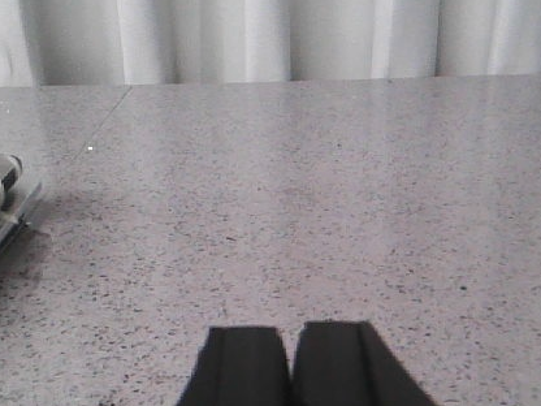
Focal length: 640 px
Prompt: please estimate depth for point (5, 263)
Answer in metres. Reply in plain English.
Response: 0.341 m or so.

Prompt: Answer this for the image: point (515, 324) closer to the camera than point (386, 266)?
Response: yes

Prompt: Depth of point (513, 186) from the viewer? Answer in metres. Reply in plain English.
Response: 0.417 m or so.

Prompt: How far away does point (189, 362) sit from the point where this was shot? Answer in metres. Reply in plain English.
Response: I'd say 0.262 m.

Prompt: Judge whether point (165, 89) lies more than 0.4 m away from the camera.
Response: yes

